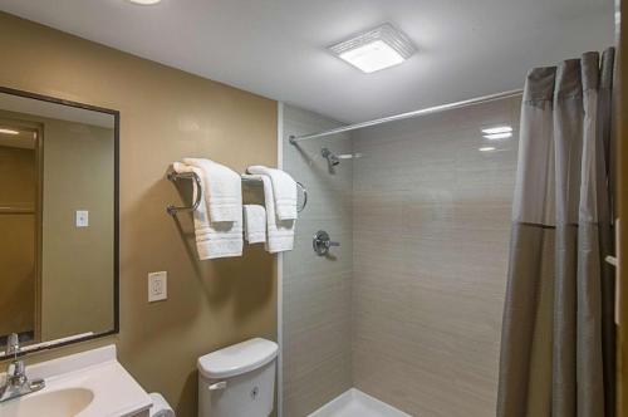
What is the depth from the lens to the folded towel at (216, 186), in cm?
157.5
